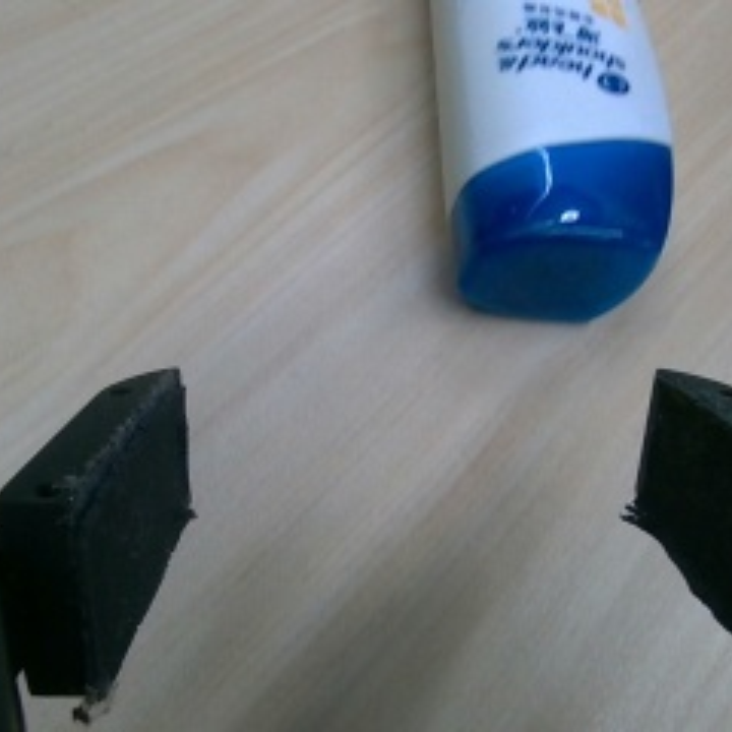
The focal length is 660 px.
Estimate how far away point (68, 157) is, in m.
0.175
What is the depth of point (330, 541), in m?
0.134
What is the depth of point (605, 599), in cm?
13.3
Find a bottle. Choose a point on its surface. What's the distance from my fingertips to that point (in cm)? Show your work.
Where the fingertips would meet: pixel (413, 410), depth: about 11.4 cm
Bottle: pixel (553, 99), depth: about 14.7 cm
Ahead = object depth - fingertip depth = 14.7 - 11.4 = 3.3 cm
Right of the fingertips: about 3.4 cm
Down from the fingertips: about -6.7 cm
Total distance = sqrt(ahead^2 + right^2 + down^2) = sqrt(3.3^2 + 3.4^2 + (-6.7)^2) = 8.2 cm
